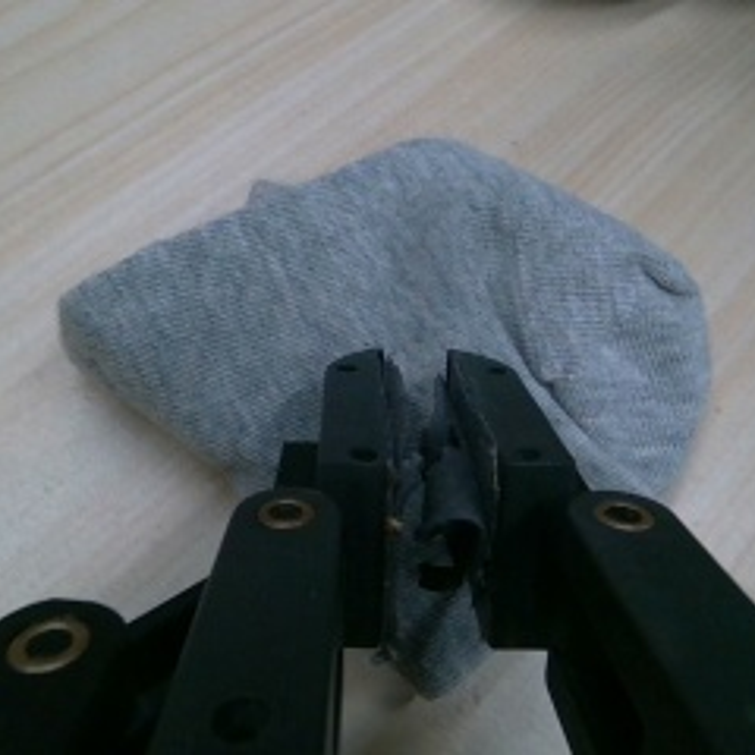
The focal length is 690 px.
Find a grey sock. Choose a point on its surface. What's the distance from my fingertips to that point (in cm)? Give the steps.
Where the fingertips would meet: pixel (416, 423), depth: about 11.4 cm
Grey sock: pixel (426, 253), depth: about 10.5 cm
Ahead = object depth - fingertip depth = 10.5 - 11.4 = -0.9 cm
Right of the fingertips: about 0.1 cm
Down from the fingertips: about -2.7 cm
Straight-line distance = sqrt(ahead^2 + right^2 + down^2) = sqrt((-0.9)^2 + 0.1^2 + (-2.7)^2) = 2.8 cm
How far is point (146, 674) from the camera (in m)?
0.06
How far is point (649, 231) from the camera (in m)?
0.15
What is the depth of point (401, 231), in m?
0.11
